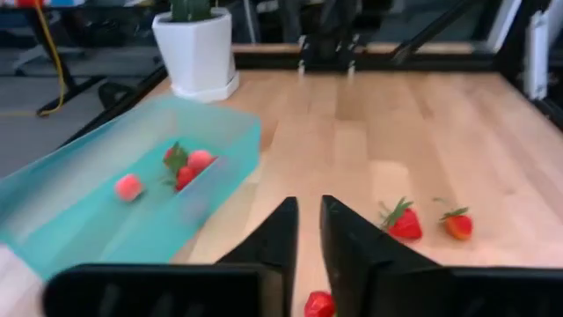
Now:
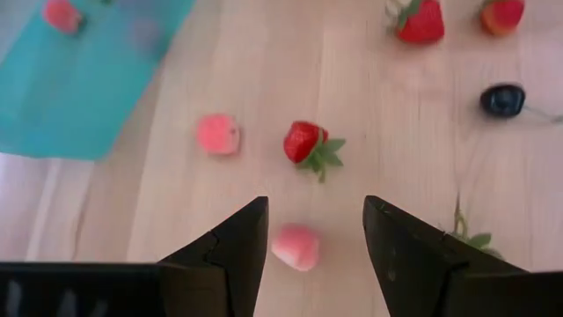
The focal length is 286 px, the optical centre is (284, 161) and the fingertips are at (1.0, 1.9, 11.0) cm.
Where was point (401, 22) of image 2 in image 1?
[391, 222]
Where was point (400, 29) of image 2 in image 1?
[390, 227]
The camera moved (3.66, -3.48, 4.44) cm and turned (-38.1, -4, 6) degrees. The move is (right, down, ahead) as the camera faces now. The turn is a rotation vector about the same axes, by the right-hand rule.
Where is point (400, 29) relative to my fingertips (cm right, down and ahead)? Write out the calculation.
Match in image 1: (390, 227)
Lens distortion: small
With the camera's turn undone = (390, 227) rotated by (38.1, 4, -6) degrees = (421, 11)
Shift in x = 421 − 400 = 21 px
Pixels from centre = 421 − 284 = 137 px
Depth = (focal length × move right − pixels from centre × move ahead) / shift = (286 × 3.66 − 137 × 4.44) / 21 = (1046.76 − 608.28) / 21 = 438.48 / 21 = 20.9 cm
Right of the camera ≈ 8.7 cm
Down from the camera ≈ -9.8 cm
Offset = (right, down, depth) − fingertips = (8.7, -9.8, 20.9) − (1.0, 1.9, 11.0) = (7.7, -11.7, 9.9) cm
If I closed now, would that point be between the fingertips? no
